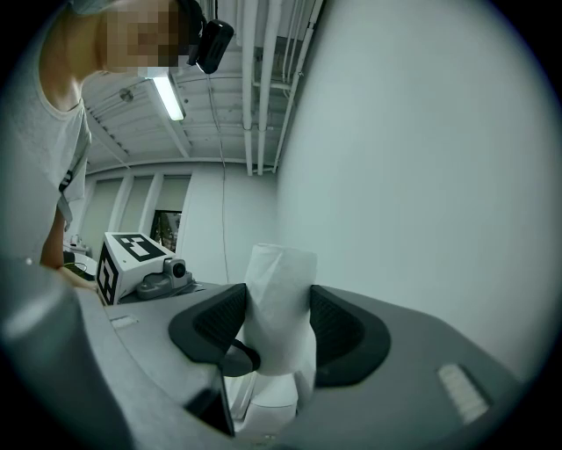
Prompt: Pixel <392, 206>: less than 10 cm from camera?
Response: no

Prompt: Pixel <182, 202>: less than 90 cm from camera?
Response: no

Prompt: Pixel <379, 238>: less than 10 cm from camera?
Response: no

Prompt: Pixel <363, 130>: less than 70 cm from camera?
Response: yes

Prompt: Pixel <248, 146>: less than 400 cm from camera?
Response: yes

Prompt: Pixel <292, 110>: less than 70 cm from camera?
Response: no

